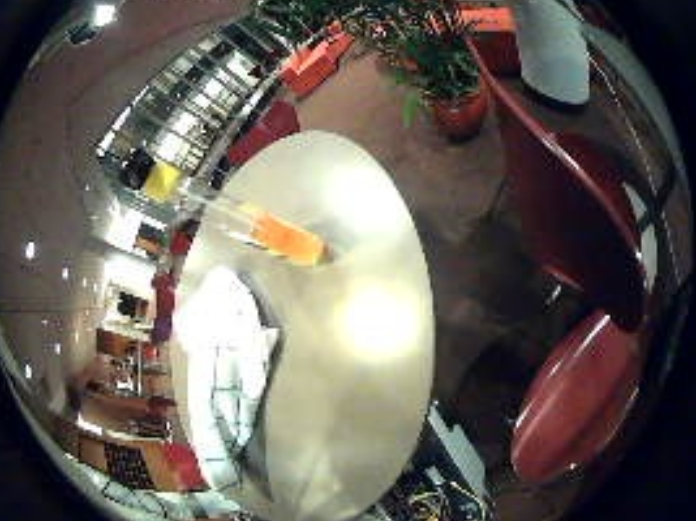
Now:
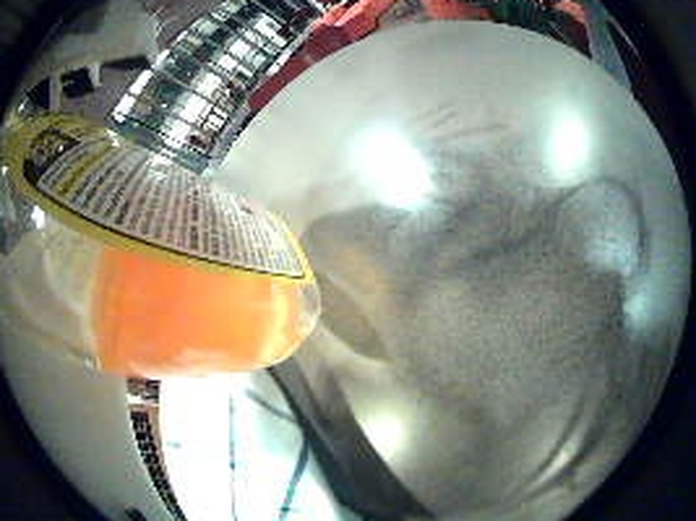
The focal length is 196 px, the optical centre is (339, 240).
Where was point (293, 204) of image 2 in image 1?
[252, 228]
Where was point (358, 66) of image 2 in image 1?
[280, 161]
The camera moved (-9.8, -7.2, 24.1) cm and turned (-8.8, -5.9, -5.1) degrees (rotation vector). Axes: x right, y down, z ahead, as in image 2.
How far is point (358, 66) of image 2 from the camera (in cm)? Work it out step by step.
Same point in image 1: (280, 161)
Lens distortion: too large to triangulate
Depth by eye ≈ 16.9 cm
